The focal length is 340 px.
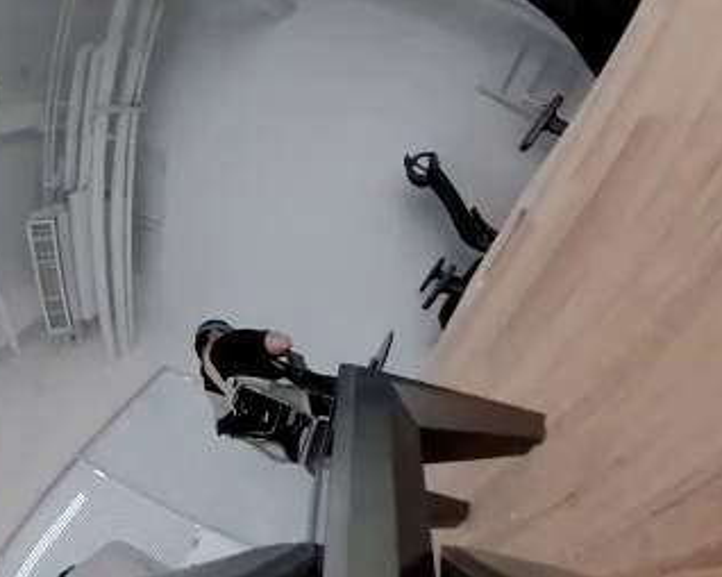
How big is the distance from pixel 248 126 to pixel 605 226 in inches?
92.64

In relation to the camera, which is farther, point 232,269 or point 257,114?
point 232,269

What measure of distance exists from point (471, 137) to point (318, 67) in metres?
0.95

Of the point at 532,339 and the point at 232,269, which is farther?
the point at 232,269

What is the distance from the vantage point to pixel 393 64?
1850mm

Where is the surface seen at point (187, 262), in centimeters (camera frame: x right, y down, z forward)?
(-135.7, -24.9, 261.5)

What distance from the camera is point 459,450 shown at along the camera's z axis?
157 mm

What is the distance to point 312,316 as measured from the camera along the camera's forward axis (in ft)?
8.19

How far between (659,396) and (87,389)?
10.546 ft

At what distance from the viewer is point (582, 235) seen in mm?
241

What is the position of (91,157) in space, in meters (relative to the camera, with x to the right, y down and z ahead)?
(-1.631, -0.894, 1.864)

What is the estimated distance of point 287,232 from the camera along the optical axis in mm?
2333

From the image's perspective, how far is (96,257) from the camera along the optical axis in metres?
2.14

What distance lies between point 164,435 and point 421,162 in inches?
98.58

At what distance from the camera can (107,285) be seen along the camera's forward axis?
7.565 ft

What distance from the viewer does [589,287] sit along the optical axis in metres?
0.20

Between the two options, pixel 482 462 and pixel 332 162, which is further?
pixel 332 162

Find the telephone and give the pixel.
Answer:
(371, 525)
